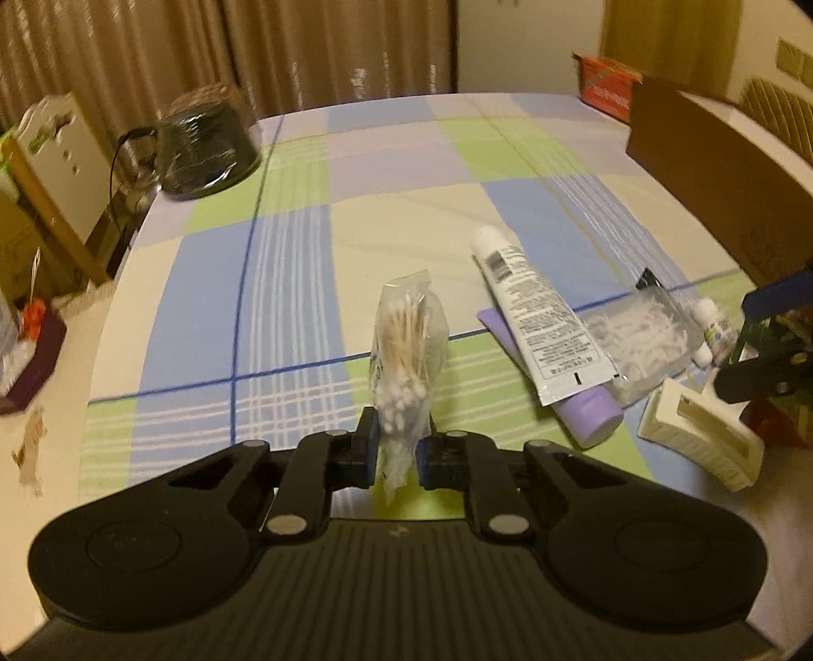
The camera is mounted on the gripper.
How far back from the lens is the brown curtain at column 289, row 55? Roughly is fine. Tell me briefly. I'd estimate 1.06m.
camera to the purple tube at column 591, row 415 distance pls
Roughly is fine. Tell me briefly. Estimated at 0.16m.
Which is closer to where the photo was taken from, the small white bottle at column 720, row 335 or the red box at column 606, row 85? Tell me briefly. Going with the small white bottle.
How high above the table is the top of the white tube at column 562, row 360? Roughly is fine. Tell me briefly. It reaches 0.03m.
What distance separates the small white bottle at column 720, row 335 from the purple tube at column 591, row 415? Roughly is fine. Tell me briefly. Best guess: 0.14m.
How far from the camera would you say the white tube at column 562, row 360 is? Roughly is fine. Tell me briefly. That's 0.18m.
